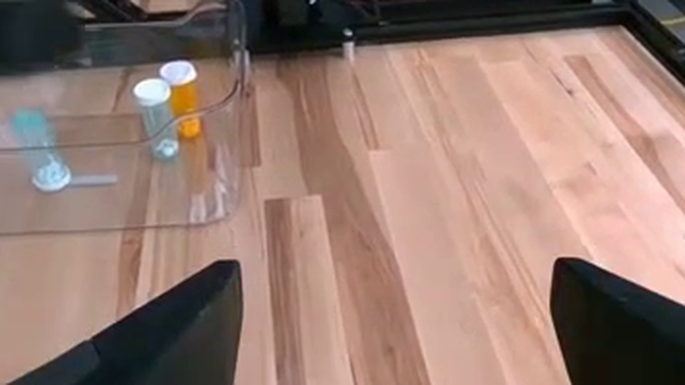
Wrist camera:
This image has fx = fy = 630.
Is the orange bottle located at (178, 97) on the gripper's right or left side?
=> Left
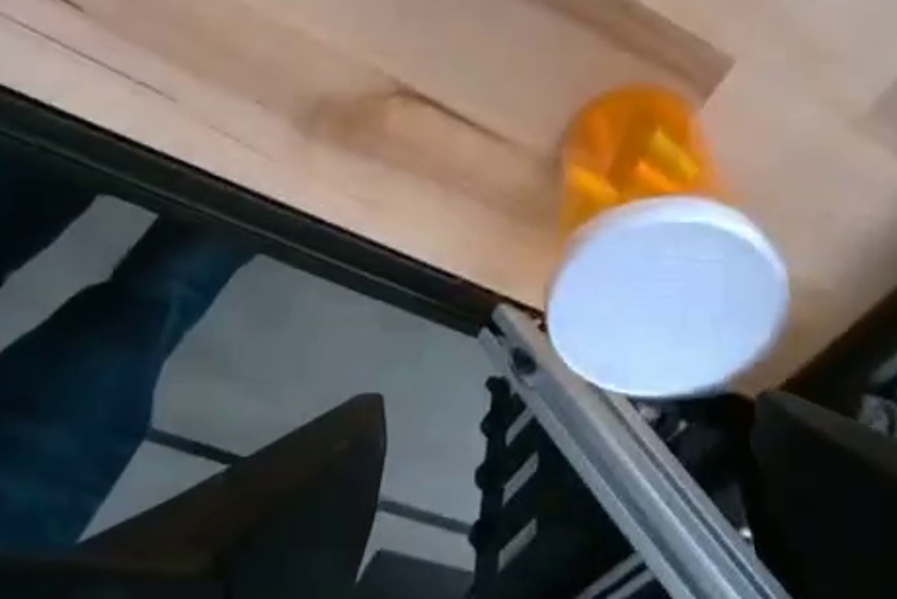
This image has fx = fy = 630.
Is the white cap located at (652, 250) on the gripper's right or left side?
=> Right
